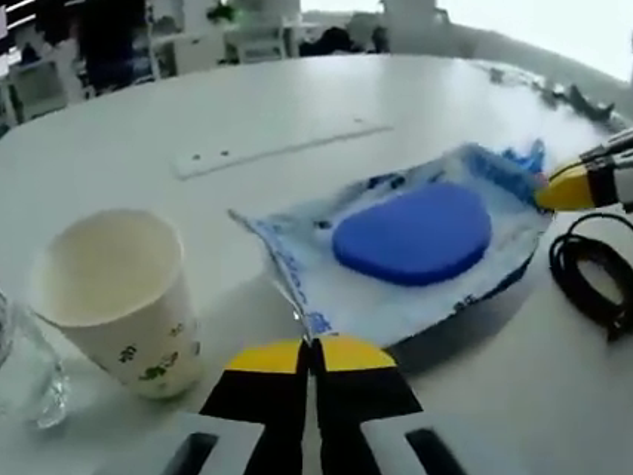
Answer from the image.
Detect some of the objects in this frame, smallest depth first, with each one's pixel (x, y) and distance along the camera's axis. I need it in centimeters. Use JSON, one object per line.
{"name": "white paper cup", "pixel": [113, 282], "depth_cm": 13.1}
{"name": "blue oval object", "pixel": [432, 233], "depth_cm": 17.1}
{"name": "white power strip", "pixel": [203, 159], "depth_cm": 34.5}
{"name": "white chair", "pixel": [254, 43], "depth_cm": 279.4}
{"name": "green potted plant", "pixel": [220, 12], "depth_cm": 289.0}

